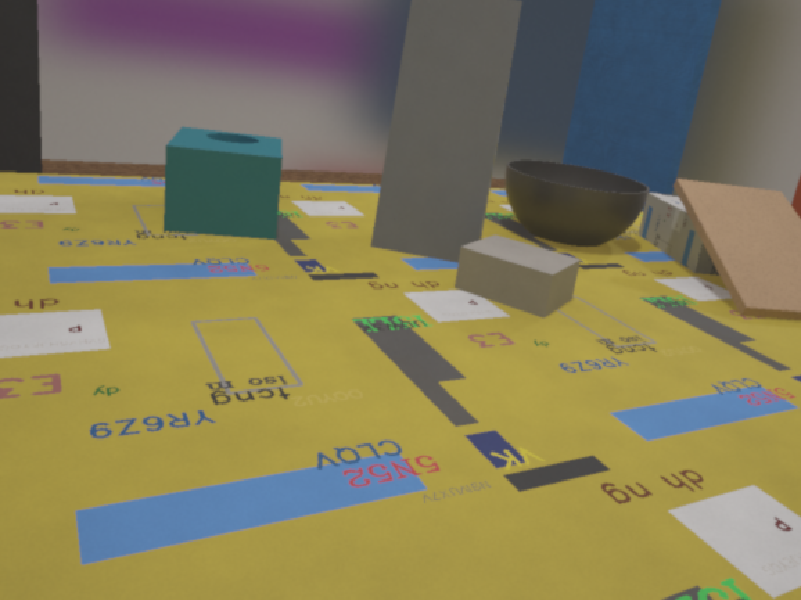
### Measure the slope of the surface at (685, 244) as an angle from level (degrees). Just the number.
90

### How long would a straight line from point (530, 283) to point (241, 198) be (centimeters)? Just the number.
16.7

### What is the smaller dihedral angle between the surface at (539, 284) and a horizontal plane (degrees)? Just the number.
90

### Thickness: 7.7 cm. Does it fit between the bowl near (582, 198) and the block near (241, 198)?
Yes

